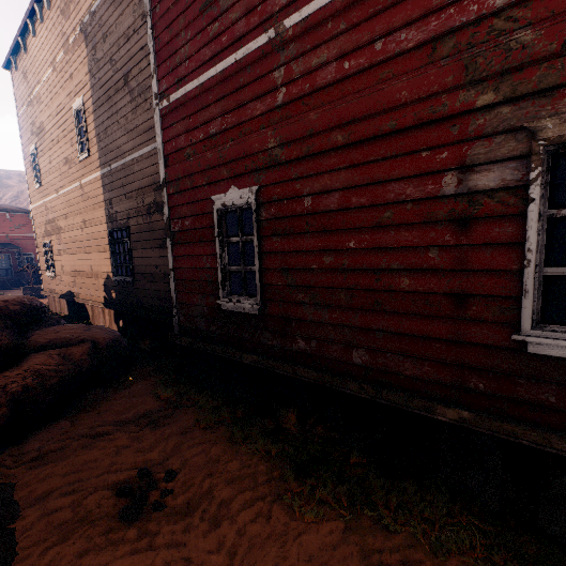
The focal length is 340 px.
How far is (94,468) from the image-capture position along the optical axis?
13.5 ft

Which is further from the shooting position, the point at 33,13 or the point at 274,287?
the point at 33,13

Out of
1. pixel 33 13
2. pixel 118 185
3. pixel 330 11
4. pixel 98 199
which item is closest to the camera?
pixel 330 11

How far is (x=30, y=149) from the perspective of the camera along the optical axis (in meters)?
15.7

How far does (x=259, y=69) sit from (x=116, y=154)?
6.88m

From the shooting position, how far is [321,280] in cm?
402

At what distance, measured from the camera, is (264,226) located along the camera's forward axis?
4.61m

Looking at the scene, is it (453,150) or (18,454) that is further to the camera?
(18,454)

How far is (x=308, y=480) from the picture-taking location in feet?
11.6

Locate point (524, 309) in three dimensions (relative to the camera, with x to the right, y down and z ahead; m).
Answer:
(1.89, 0.21, 2.58)

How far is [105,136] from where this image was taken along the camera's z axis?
33.2ft

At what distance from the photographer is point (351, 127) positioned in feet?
11.7

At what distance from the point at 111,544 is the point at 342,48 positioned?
203 inches

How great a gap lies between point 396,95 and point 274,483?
4072 mm

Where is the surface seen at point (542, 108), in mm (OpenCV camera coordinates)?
(1876, -1249, 2461)

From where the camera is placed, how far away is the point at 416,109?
3098 millimetres

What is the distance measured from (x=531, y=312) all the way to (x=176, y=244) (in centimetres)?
541

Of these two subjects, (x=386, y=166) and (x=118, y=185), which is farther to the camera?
(x=118, y=185)

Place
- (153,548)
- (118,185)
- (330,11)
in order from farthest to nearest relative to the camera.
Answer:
1. (118,185)
2. (330,11)
3. (153,548)

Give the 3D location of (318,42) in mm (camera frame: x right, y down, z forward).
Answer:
(385, -2529, 3758)

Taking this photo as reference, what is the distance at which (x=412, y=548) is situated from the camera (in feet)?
8.84

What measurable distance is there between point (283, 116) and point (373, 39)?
4.18ft

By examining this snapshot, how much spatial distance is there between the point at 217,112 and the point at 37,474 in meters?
5.14
